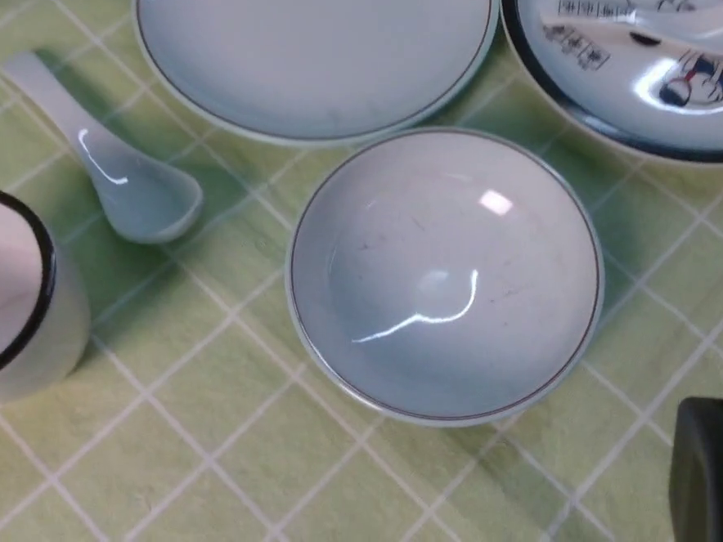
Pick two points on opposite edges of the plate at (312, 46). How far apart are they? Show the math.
Physical size ≈ 16.5 cm
Edge pixels: (143, 49), (487, 49)
Size in pixels = 487 - 143 = 344 px
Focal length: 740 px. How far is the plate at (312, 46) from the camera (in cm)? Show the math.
Depth = focal length * physical size / size in pixels = 740 * 16.5 / 344 = 35.5 cm
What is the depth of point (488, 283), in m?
0.336
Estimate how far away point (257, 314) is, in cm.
32.6
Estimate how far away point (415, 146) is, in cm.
32.6
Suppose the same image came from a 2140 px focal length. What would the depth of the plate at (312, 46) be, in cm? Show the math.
Depth = focal length * physical size / size in pixels = 2140 * 16.5 / 344 = 102.6 cm
